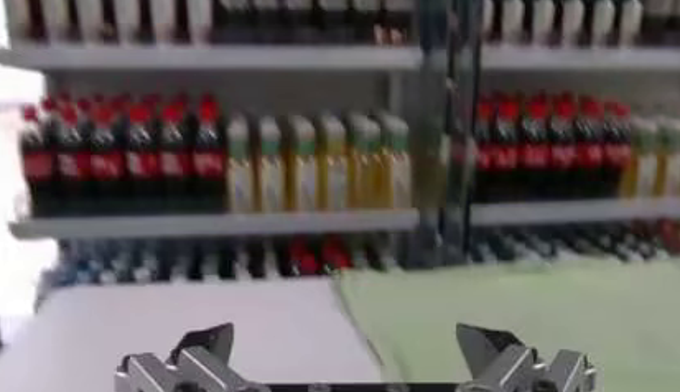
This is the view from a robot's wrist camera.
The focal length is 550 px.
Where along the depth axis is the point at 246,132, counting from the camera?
About 3.9 feet

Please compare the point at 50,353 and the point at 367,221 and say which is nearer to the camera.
The point at 50,353

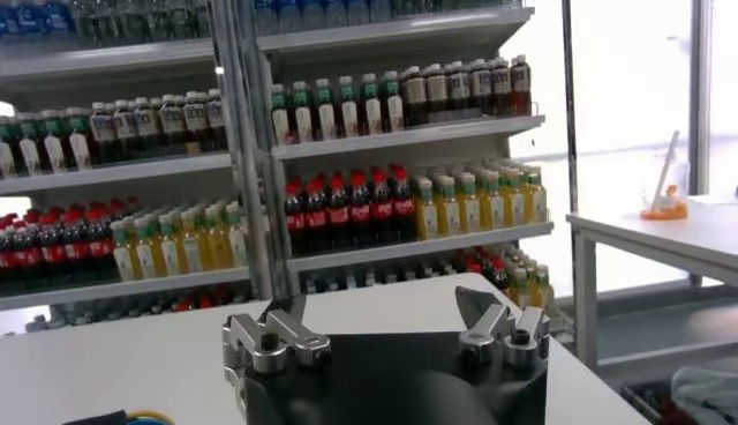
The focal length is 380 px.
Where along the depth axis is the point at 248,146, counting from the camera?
About 3.5 feet

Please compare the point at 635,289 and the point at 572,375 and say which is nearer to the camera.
The point at 572,375

